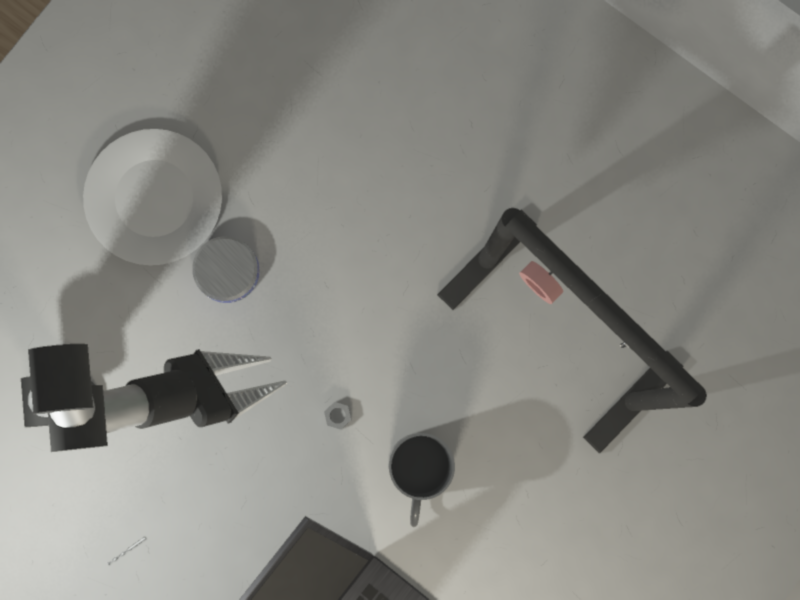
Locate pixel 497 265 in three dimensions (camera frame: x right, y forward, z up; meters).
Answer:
(0.129, 1.668, 0.046)

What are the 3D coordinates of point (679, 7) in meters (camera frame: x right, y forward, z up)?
(0.351, 1.581, 0.368)

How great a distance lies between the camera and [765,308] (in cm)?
167.3

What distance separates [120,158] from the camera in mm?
1669

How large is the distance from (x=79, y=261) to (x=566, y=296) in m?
0.65

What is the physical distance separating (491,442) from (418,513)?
0.16 meters

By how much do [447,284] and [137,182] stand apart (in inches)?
17.07

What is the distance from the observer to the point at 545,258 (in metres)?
1.33

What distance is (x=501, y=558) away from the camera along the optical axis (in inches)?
64.33

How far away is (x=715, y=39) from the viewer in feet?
5.23

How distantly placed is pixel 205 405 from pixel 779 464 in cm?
79.2

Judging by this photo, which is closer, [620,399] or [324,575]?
[324,575]

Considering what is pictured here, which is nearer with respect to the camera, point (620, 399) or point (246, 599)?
point (246, 599)

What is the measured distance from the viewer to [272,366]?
1655mm

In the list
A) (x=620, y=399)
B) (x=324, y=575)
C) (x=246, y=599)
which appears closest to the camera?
(x=246, y=599)

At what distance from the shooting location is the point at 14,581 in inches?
63.83

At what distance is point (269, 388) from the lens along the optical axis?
1377 millimetres
